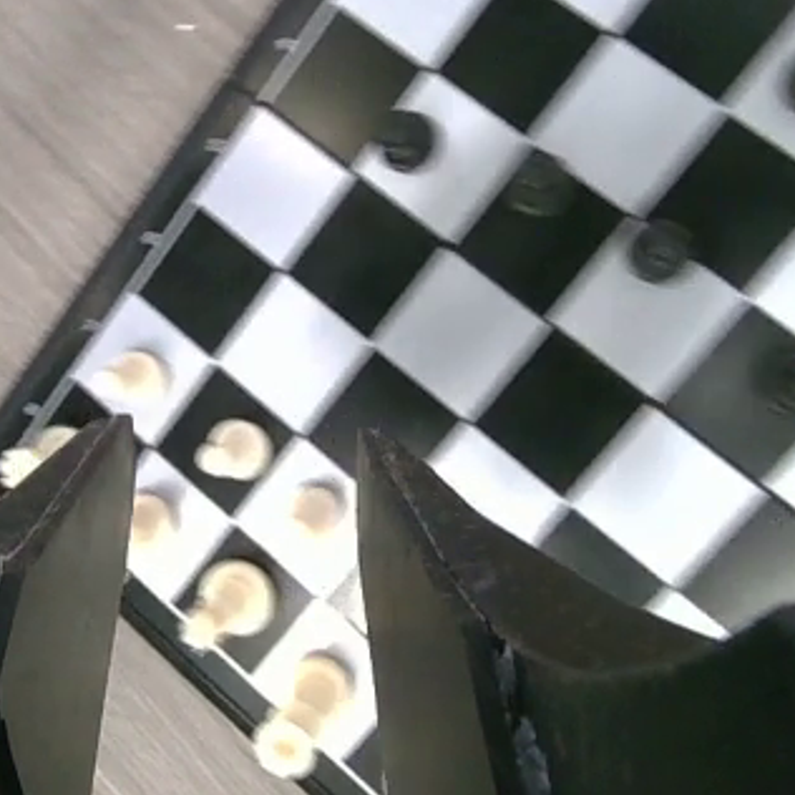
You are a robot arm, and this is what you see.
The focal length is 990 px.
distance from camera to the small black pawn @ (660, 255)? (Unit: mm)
Roughly 228 mm.
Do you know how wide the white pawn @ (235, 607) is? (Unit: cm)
roughly 2.1 cm
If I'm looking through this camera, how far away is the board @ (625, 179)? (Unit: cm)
The depth is 23.4 cm.
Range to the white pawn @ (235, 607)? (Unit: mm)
Somewhere near 258 mm.
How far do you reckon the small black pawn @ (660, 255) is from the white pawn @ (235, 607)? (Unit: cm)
roughly 13.7 cm
